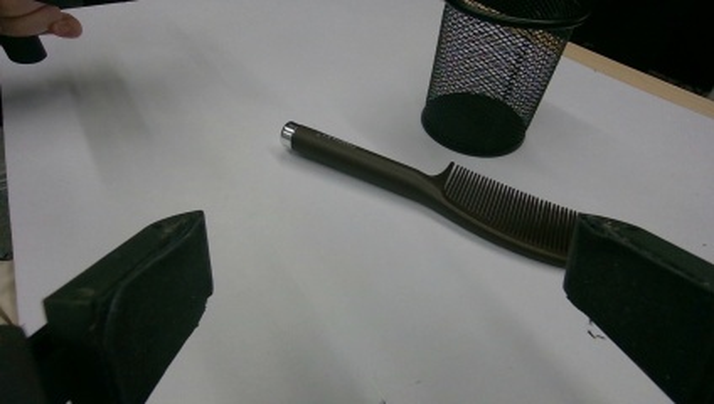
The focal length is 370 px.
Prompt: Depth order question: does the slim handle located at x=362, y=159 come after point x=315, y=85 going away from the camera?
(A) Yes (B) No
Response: (B)

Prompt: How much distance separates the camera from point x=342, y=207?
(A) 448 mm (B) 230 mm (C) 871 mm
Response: (B)

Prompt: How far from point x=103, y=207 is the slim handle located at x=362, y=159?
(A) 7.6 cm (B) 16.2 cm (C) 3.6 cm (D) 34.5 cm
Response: (B)

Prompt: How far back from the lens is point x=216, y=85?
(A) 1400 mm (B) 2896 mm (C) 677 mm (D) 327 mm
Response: (D)

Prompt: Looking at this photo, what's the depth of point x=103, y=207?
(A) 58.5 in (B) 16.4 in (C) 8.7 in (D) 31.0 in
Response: (C)

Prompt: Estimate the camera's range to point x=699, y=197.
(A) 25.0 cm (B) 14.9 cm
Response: (A)

